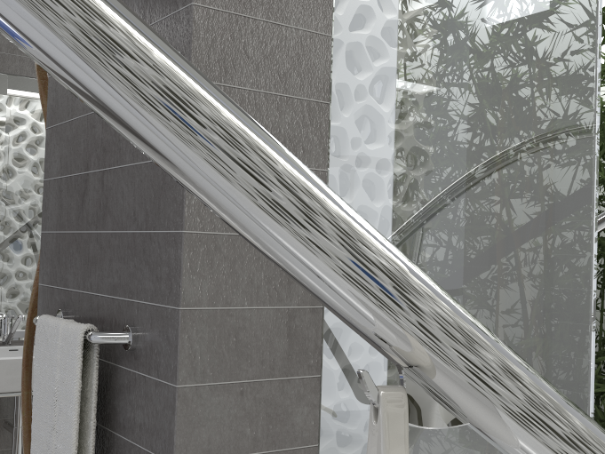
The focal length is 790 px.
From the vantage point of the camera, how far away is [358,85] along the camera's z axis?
1.59 meters

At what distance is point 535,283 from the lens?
6.27ft

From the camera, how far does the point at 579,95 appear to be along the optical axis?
6.63ft

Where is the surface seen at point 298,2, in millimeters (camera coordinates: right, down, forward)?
(-7, -431, 1507)

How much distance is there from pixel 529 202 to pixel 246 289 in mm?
815

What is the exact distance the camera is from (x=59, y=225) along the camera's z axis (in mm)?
1894

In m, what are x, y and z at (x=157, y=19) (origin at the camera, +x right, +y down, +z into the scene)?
(-0.27, -0.39, 1.49)

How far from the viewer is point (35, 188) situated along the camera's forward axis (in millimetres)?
3606

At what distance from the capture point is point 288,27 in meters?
1.49

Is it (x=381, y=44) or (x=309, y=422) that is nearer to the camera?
(x=309, y=422)

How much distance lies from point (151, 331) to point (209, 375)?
0.14 metres

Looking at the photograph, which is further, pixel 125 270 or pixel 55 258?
pixel 55 258

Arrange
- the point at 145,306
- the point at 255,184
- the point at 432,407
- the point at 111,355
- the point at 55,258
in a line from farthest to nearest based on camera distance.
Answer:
1. the point at 55,258
2. the point at 111,355
3. the point at 145,306
4. the point at 432,407
5. the point at 255,184

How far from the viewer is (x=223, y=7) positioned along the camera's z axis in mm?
1411

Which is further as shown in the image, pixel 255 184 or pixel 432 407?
pixel 432 407

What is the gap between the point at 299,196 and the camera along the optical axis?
467 millimetres

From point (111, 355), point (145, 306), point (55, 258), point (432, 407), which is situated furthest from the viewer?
point (55, 258)

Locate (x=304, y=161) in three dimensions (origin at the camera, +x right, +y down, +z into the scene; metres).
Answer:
(0.00, -0.13, 1.51)

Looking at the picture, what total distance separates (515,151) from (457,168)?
20 centimetres

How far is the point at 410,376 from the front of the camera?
0.52m

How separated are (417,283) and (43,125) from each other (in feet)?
11.2

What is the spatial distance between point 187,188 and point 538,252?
159 centimetres

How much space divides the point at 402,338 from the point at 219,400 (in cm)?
96
